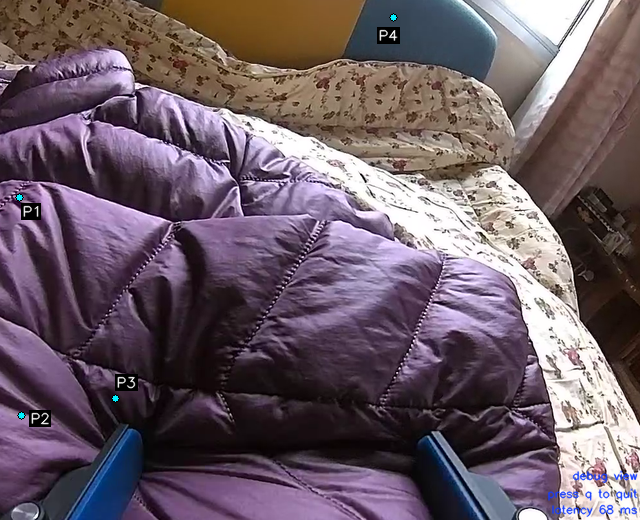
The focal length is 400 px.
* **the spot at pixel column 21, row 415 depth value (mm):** 71
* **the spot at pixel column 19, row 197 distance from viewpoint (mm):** 102
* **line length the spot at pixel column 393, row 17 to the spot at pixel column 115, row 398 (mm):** 914
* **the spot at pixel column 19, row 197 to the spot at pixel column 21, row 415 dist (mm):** 71
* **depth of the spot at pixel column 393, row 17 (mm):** 759
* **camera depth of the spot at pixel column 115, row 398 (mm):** 96
